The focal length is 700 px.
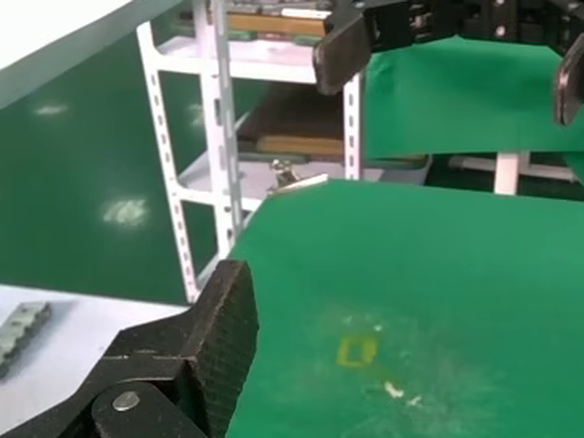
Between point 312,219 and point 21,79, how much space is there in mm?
418

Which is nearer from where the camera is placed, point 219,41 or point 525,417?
point 525,417

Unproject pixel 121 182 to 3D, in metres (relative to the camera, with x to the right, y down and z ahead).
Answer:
(-0.649, -0.141, 2.935)

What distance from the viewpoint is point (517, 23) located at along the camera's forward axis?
0.339 meters

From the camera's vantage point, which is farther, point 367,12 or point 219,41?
point 219,41

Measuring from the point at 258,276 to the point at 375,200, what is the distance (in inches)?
7.63

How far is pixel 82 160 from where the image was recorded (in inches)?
122.53

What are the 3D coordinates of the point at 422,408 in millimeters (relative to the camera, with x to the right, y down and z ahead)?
(108, 156, 566)

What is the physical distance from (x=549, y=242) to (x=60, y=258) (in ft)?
6.849

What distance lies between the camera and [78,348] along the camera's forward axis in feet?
2.783

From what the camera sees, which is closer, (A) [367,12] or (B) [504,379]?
(A) [367,12]

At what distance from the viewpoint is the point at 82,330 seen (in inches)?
34.36

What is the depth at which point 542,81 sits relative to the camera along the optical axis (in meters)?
1.544

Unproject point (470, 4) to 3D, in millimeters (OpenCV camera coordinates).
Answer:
(91, -109, 347)

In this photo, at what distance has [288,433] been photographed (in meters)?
0.554

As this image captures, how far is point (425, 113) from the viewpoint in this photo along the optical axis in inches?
62.90

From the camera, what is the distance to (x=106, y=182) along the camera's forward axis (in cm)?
294.0

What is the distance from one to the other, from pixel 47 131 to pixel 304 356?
2962mm

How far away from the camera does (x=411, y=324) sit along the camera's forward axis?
654mm

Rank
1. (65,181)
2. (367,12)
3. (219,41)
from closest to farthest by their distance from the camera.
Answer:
(367,12), (219,41), (65,181)

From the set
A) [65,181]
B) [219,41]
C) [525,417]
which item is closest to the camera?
[525,417]

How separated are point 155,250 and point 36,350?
1.719 m

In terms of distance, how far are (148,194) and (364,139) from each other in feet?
4.495
